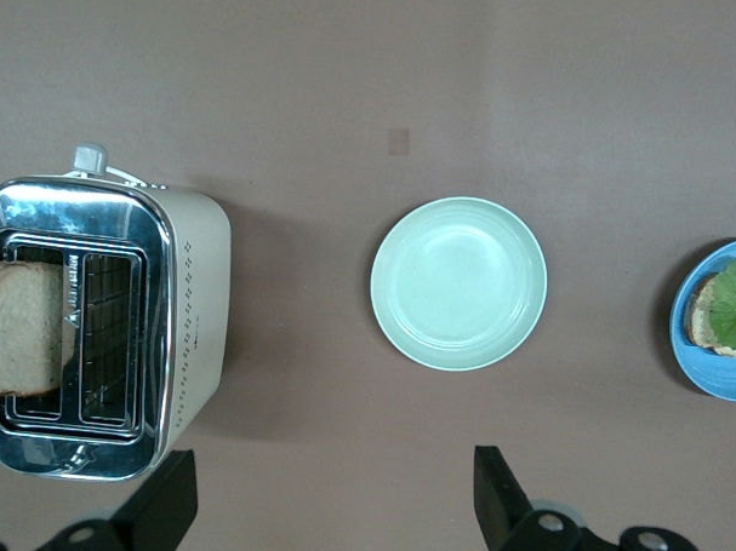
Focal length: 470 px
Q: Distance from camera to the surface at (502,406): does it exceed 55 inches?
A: No.
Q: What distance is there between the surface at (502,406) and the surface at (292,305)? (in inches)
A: 11.1
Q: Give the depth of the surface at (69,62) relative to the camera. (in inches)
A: 20.0
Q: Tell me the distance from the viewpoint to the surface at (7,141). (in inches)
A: 20.3
